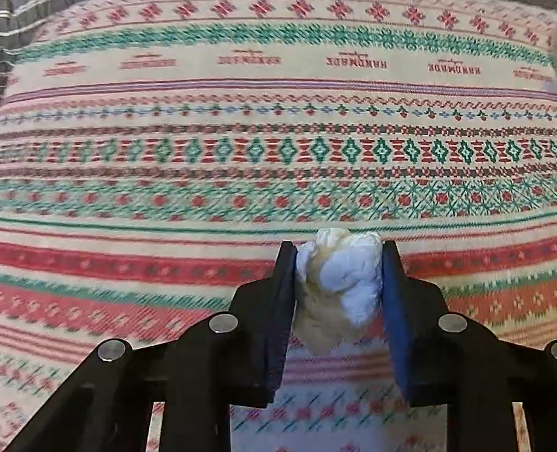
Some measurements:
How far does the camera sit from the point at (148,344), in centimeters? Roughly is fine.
17cm.

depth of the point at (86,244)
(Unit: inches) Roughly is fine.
7in.

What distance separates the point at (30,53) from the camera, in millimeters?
237mm.

